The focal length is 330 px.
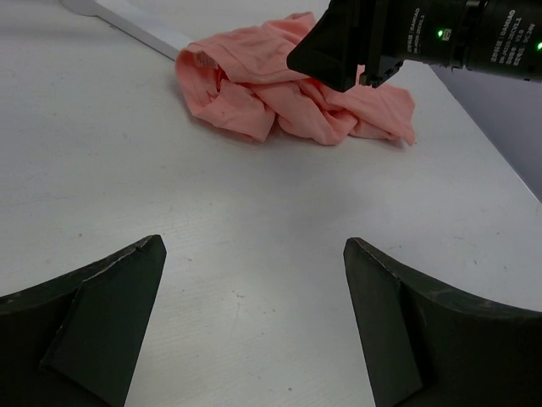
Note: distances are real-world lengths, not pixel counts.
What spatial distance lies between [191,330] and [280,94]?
277 millimetres

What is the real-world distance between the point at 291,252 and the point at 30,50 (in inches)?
14.11

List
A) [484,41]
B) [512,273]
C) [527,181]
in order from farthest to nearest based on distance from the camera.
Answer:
[527,181], [512,273], [484,41]

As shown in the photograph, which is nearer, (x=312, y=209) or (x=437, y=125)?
(x=312, y=209)

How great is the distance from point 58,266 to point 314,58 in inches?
11.04

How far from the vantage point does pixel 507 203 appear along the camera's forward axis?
51.8cm

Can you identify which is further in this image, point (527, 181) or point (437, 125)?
point (527, 181)

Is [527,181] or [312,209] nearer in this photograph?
[312,209]

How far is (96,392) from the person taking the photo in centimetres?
9.4

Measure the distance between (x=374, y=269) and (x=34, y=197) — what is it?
0.965 ft

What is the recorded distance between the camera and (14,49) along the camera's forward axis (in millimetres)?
354

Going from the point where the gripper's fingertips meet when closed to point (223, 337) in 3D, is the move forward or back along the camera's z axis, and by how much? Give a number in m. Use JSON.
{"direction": "forward", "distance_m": 0.128}

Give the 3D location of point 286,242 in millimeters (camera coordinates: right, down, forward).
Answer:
(23, 37, 346)

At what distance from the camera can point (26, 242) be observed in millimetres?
264

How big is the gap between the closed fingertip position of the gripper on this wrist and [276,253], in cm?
18.9

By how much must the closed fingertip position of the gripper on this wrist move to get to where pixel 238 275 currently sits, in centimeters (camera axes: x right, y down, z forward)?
(-1.9, 4.8, 16.0)

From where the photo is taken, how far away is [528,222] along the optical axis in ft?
1.67

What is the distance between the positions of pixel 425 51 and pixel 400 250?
0.23 metres

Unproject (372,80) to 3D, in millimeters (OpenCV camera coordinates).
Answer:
(89, -105, 275)

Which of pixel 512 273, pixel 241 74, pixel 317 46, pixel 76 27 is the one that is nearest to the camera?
pixel 317 46

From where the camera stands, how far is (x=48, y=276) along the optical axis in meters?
0.26

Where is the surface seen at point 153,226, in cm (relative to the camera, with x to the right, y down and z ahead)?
(-10.2, 1.9, 30.6)

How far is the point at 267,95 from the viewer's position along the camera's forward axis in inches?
15.44

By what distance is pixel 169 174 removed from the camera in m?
0.34

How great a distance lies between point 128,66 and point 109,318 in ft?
1.23

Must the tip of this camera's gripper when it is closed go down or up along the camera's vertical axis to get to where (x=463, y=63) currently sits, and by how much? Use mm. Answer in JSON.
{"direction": "up", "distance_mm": 119}

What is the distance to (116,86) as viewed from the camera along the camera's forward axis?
14.77 inches
